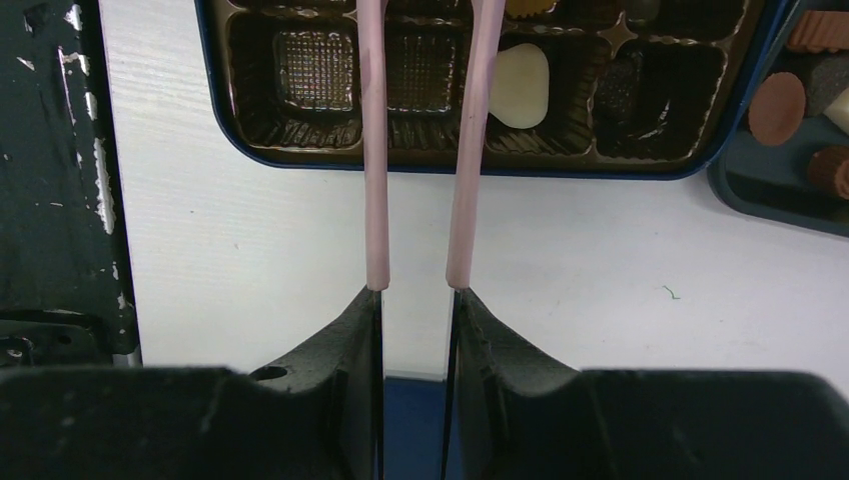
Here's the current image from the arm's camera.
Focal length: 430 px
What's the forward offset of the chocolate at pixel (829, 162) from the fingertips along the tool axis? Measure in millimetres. 92 mm or so.
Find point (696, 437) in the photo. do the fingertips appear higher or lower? The fingertips are higher in the photo.
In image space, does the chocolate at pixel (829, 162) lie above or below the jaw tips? The chocolate at pixel (829, 162) appears above the jaw tips in the photo.
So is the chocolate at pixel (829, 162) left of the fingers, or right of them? right
